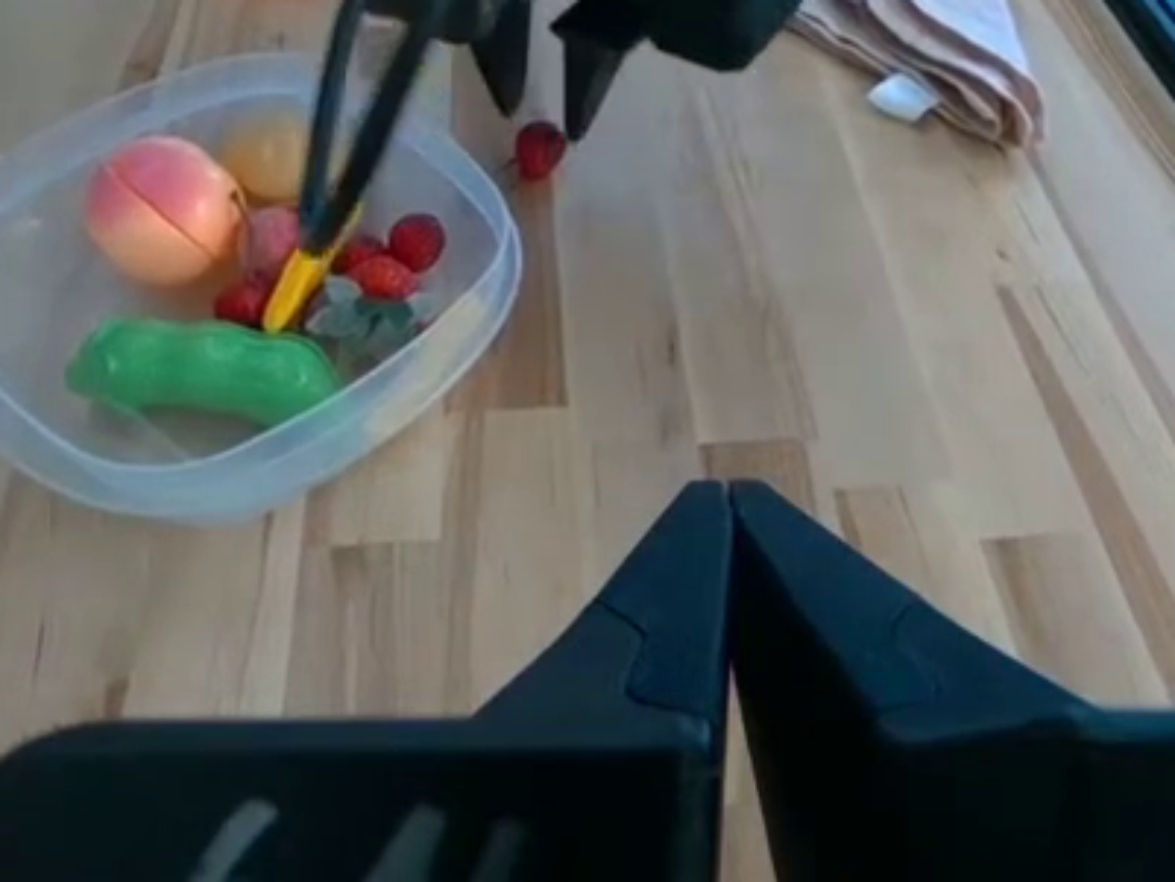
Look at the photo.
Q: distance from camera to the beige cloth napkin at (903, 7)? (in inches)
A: 18.5 in from the camera.
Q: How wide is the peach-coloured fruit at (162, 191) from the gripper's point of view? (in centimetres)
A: Close to 4.9 cm.
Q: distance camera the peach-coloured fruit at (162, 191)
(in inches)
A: 12.4 in or so.
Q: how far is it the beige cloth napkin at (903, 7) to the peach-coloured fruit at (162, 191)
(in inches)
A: 13.7 in or so.
